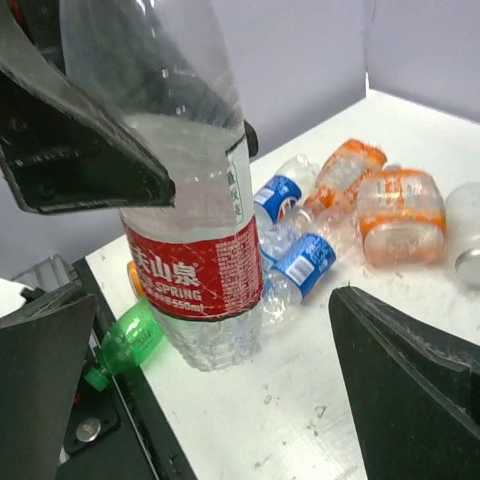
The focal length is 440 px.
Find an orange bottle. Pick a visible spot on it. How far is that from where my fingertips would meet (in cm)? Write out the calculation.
Where the fingertips would meet: at (210, 292), depth ≈ 14.9 cm
Orange bottle: at (400, 200), depth ≈ 57.9 cm
Forward = object depth − fingertip depth = 57.9 − 14.9 = 43.0 cm
Right of the fingertips ≈ 24.6 cm
Down from the fingertips ≈ -7.0 cm
Distance = √(forward² + right² + down²) = √(43.0² + 24.6² + (-7.0)²) = 50.0 cm
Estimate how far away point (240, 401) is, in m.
0.499
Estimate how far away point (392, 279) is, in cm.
56.7
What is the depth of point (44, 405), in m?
0.110
